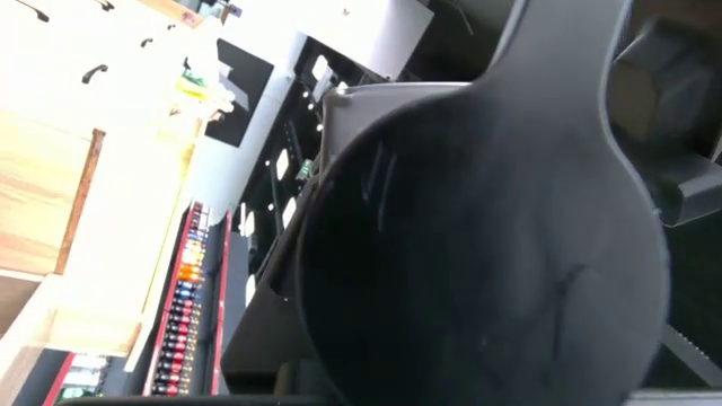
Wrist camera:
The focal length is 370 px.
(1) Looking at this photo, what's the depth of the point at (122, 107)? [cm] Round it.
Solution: approx. 58 cm
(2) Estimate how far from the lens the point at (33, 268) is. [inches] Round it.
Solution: approx. 26 in
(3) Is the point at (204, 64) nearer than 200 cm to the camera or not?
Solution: yes
